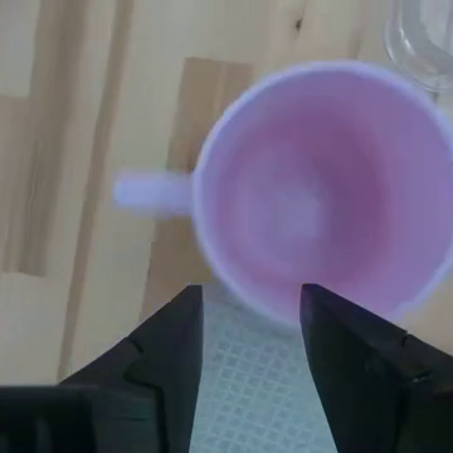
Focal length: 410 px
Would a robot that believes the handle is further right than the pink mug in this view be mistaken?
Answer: yes
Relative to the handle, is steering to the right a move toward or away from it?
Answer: away from
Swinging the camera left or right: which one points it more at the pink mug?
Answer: right
